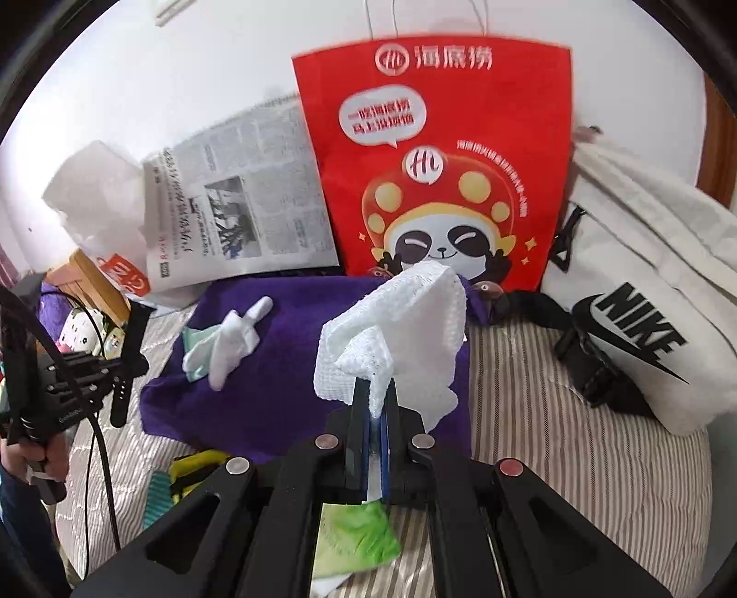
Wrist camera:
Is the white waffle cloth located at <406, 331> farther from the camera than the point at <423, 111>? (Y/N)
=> N.
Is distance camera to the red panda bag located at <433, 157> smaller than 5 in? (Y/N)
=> N.
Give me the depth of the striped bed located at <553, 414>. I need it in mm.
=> Approx. 208 mm.
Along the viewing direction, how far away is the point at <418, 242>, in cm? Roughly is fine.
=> Approx. 27 cm.
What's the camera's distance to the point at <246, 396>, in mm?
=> Approx. 267 mm.
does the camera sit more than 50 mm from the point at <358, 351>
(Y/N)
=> Y.
